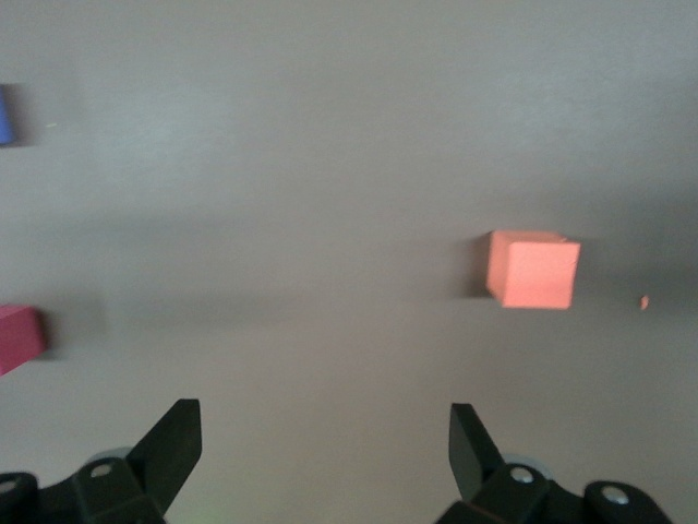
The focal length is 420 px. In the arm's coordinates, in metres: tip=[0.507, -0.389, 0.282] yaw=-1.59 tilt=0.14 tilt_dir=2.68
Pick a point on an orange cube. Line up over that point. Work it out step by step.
Orange cube: at (533, 270)
Where the gripper would land: (358, 267)
Error right in the image ≈ 0.157 m
Error up in the image ≈ 0.011 m
Image right, in the arm's axes = (cos(yaw), sin(yaw)) = (cos(-1.59), sin(-1.59)) = (-0.019, -1.000)
Image up, in the arm's axes = (-sin(yaw), cos(yaw)) = (1.000, -0.019)
Move = error right × image right + error up × image up = 0.157 × (-0.019, -1.000) + 0.011 × (1.000, -0.019) = (0.008, -0.157) m
Target = tip + move = (0.507, -0.389) + (0.008, -0.157) = (0.515, -0.546) m
Length of the move = √(0.008² + (-0.157)²) = 0.157 m
Lined up before the move (within 0.02 m)? 0.157 ≥ 0.02, so no
